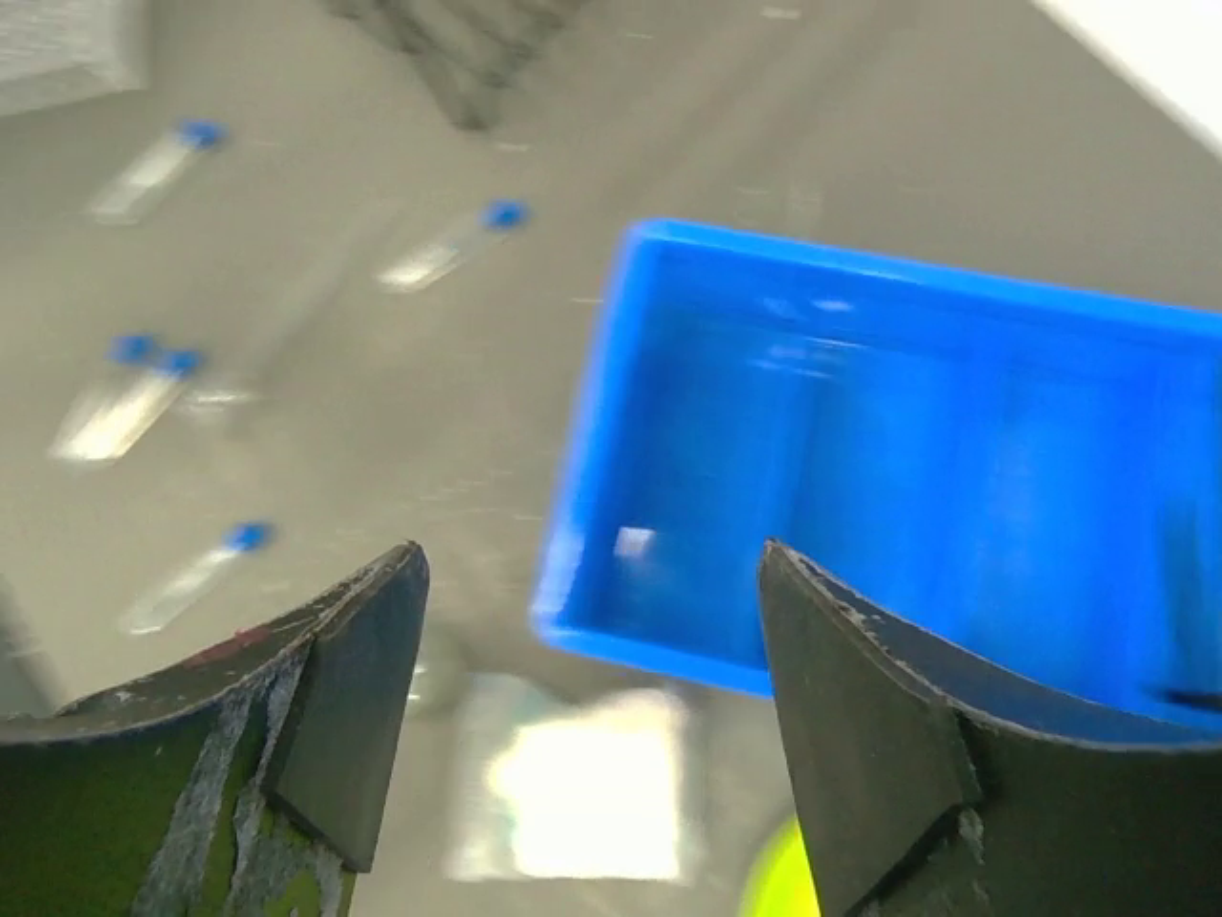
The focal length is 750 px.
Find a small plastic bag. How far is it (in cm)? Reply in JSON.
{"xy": [569, 791], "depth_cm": 35.8}
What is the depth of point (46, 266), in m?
0.472
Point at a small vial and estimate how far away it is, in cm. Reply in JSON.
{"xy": [125, 201], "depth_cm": 47.6}
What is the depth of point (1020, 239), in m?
0.417
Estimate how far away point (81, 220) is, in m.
0.476
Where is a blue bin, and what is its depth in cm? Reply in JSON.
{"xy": [990, 449], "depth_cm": 38.9}
